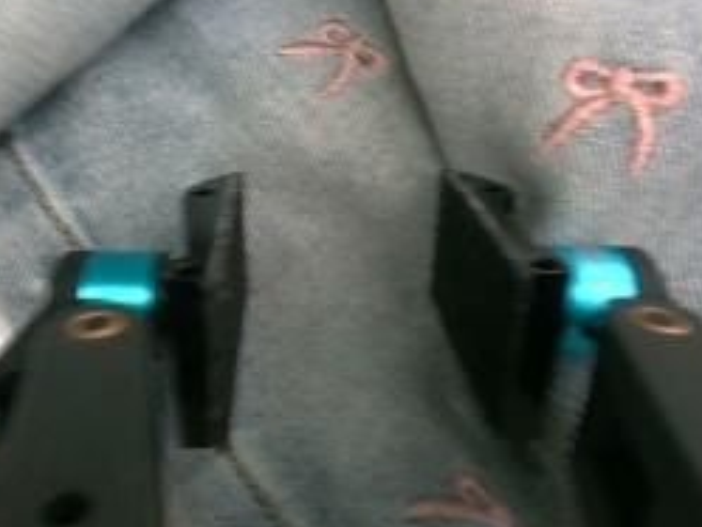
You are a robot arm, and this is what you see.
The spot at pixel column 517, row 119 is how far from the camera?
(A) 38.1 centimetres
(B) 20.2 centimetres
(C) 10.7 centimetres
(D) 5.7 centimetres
C
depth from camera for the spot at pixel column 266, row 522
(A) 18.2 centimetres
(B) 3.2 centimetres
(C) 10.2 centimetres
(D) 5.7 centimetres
C
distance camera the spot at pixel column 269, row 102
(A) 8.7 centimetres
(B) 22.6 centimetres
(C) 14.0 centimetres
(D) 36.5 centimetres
C
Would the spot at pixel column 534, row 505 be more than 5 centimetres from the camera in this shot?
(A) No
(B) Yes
B
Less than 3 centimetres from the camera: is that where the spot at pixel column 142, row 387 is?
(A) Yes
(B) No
B
